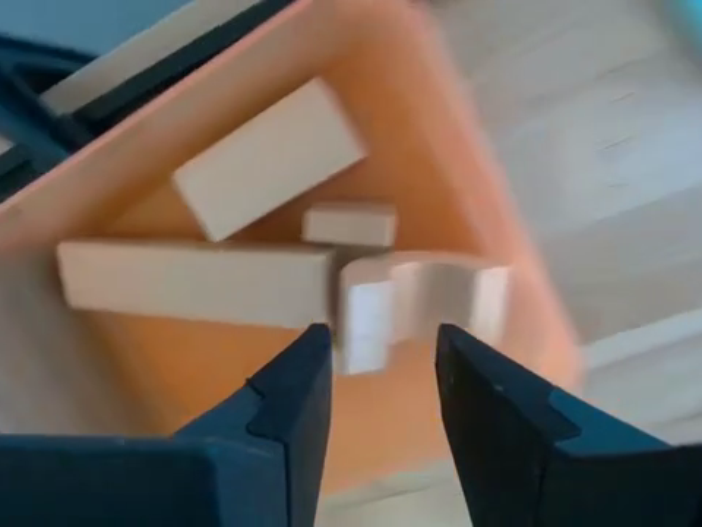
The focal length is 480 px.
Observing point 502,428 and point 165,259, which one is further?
point 165,259

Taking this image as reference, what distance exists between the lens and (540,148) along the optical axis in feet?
0.583

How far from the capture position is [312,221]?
164 mm

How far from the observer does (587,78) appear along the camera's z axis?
170mm

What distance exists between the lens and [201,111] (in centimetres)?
14.3

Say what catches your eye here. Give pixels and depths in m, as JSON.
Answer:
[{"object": "orange tray", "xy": [454, 191], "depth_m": 0.184}]

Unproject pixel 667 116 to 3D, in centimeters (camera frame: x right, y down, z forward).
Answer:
(11.2, -5.2, 16.9)

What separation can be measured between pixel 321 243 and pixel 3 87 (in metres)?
0.126

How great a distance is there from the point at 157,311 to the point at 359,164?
0.101 m

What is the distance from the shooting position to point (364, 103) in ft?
0.580

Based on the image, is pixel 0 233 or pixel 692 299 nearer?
pixel 0 233

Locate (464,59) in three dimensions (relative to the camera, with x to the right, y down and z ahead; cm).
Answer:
(4.1, -7.4, 17.3)

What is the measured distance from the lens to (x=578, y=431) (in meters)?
0.061

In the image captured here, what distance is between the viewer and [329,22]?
0.128 metres

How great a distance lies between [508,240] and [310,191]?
80mm

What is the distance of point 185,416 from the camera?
0.223 metres

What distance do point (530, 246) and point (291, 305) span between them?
3.76 inches

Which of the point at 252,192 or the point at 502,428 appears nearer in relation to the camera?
the point at 502,428
